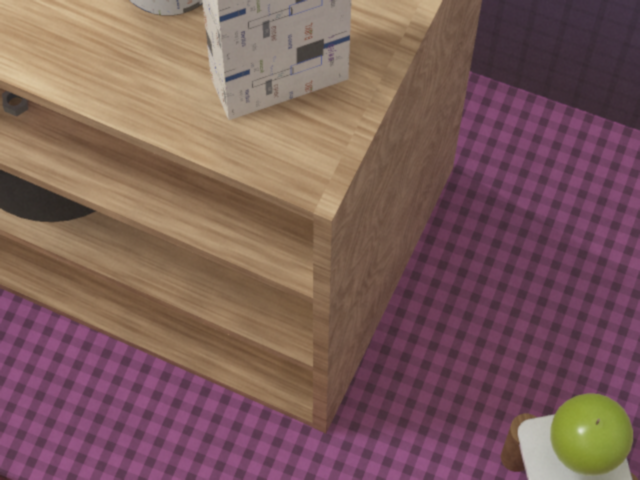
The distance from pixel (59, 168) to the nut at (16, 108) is 0.06 m.
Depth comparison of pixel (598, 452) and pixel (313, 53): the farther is pixel (598, 452).
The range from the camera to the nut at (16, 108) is 1.41 m.
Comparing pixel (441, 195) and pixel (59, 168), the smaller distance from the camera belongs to pixel (59, 168).
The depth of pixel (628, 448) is 1.52 m.
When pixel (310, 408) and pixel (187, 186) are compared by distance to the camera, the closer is pixel (187, 186).
